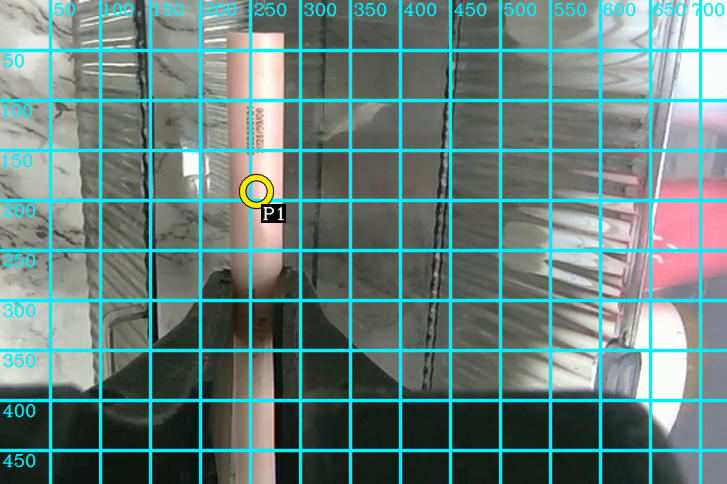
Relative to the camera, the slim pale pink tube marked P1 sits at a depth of 134 mm.
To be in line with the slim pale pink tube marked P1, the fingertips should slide 2 mm to the left.
